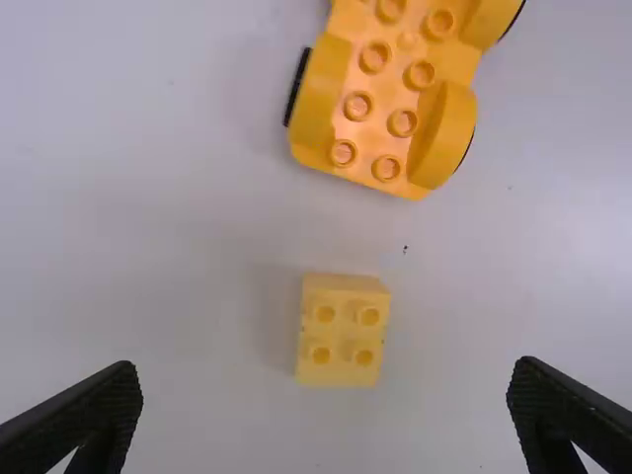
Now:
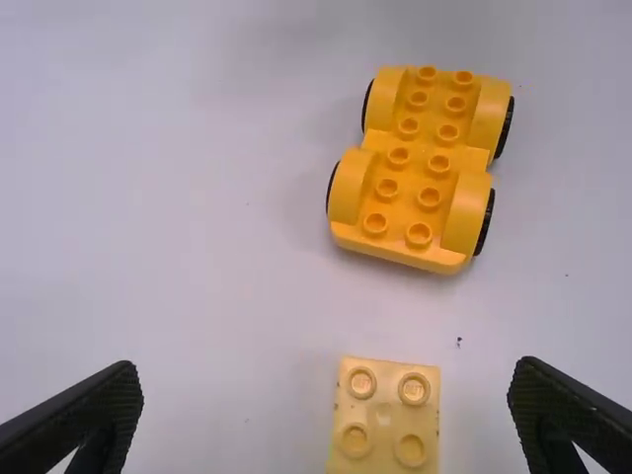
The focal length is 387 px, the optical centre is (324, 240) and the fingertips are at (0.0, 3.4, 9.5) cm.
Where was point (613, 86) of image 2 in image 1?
out of view
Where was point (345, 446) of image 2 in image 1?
[312, 356]
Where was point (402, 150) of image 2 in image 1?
[380, 46]
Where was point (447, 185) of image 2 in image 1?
[428, 104]
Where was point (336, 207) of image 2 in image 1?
[300, 129]
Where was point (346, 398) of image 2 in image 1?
[311, 322]
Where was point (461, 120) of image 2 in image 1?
[460, 3]
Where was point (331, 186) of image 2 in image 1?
[296, 96]
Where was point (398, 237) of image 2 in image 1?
[365, 168]
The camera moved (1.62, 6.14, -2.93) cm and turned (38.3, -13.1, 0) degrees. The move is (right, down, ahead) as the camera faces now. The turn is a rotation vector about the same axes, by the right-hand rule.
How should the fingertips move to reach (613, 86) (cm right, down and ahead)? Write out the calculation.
Match in image 1: out of view, so can't triangulate
Depth: about 18.4 cm
Right of the camera: about 13.9 cm
Down from the camera: about -7.4 cm
Offset = (right, down, depth) - fingertips = (13.9, -7.4, 18.4) - (0.0, 3.4, 9.5) = (13.9, -10.8, 8.9) cm
Between the fingers? no
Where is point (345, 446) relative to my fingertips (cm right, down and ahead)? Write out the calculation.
Match in image 1: (312, 356)
Lens distortion: small
Corrected for the turn = (312, 356) rotated by (-38.3, 13.1, 0) degrees = (429, 806)
Shift in y = 806 - 446 = 360 px
Pixels from centre = 806 - 240 = 566 px
Depth = (focal length * move down - pixels from centre * move ahead) / shift = (387 * 6.14 - 566 * (-2.93)) / 360 = (2376.18 - (-1658.38)) / 360 = 4034.56 / 360 = 11.2 cm
Right of the camera = (x - centre x) * depth / focal length = (345 - 324) * 11.2 / 387 = 0.6 cm
Down from the camera = (y - centre y) * depth / focal length = (446 - 240) * 11.2 / 387 = 6.0 cm
Offset = (right, down, depth) - fingertips = (0.6, 6.0, 11.2) - (0.0, 3.4, 9.5) = (0.6, 2.6, 1.7) cm
Between the fingers? no
